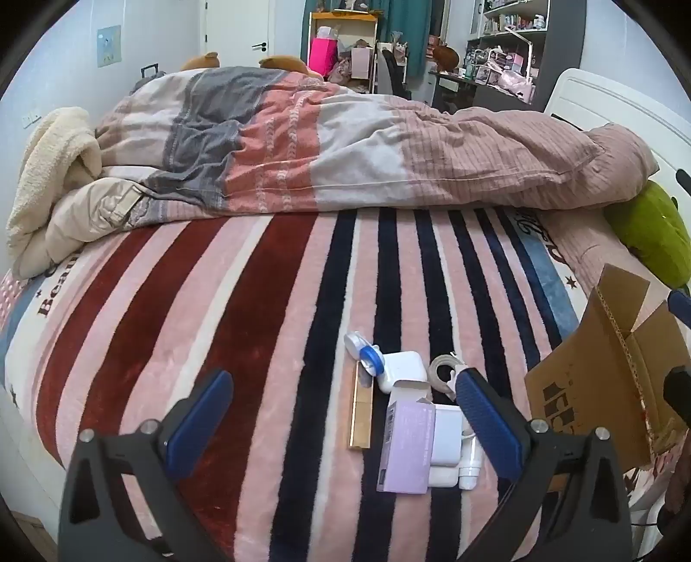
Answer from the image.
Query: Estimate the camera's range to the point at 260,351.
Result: Roughly 26.0 cm from the viewpoint.
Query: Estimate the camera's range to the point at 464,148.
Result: Roughly 38.7 cm from the viewpoint.
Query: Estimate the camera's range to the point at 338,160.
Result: Roughly 38.9 cm from the viewpoint.
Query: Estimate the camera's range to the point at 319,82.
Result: Roughly 50.6 cm from the viewpoint.
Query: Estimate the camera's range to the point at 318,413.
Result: Roughly 22.6 cm from the viewpoint.
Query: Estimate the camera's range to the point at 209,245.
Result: Roughly 35.9 cm from the viewpoint.
